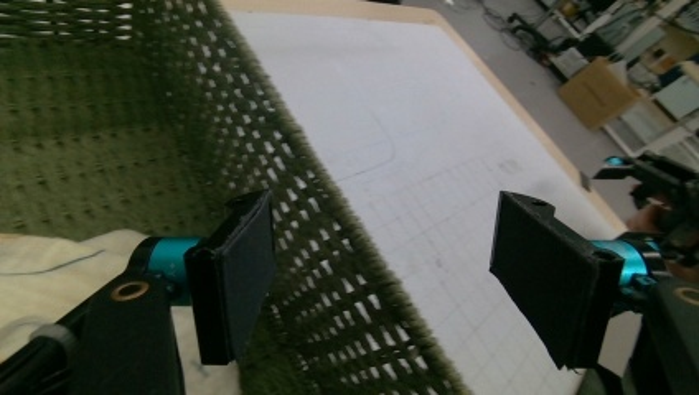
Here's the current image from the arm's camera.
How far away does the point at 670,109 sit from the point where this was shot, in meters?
3.448 m.
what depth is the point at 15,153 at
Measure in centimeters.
20.7 cm.
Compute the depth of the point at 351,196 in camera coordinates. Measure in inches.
12.8 in.
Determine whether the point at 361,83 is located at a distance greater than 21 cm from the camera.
Yes.
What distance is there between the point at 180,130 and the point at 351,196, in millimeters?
149 mm.
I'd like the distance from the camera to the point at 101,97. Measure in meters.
0.252 m.
